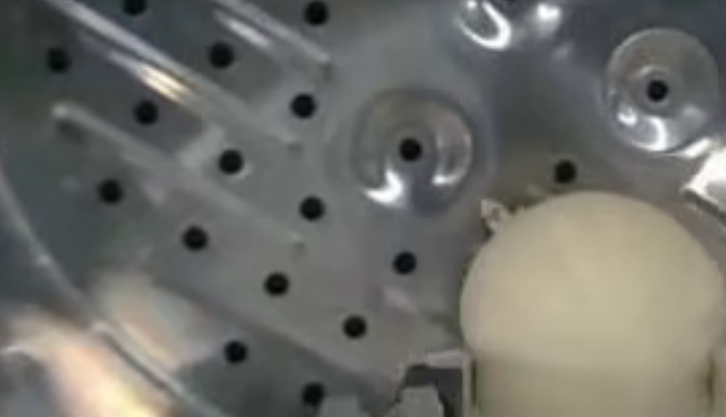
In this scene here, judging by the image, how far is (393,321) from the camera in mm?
263

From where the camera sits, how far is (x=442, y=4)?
0.235 metres

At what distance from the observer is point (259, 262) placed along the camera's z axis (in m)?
0.247

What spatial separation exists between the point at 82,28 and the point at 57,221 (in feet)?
0.158

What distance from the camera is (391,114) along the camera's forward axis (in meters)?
0.240

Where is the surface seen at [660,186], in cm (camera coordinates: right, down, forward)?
(8.3, -0.6, 24.0)

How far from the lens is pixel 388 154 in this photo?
0.242 metres

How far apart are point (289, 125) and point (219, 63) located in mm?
24

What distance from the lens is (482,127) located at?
0.240 meters

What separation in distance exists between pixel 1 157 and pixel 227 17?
62 millimetres

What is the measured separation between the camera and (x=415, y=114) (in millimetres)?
240

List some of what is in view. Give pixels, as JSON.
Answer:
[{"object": "baozi", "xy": [592, 313]}]

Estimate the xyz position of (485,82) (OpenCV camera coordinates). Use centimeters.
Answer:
(3.3, -3.4, 23.9)

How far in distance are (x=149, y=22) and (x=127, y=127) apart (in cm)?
2.7

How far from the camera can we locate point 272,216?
0.245 metres
